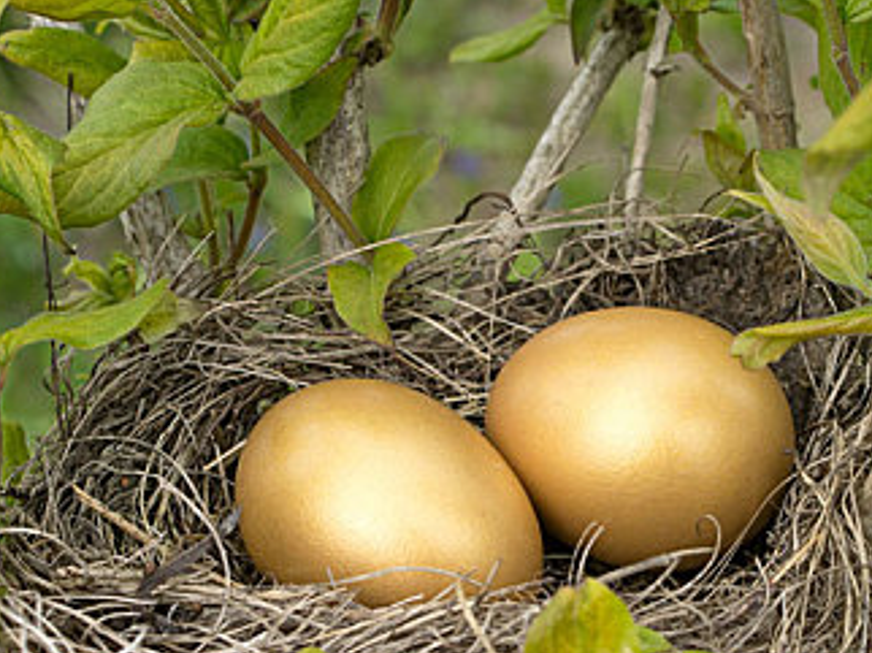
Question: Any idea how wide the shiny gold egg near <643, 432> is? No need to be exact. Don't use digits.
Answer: five centimetres

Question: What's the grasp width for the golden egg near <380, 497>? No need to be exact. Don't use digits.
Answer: four centimetres

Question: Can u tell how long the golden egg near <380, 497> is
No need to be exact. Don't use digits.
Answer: six centimetres

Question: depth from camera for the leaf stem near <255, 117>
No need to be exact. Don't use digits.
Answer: thirty-eight centimetres

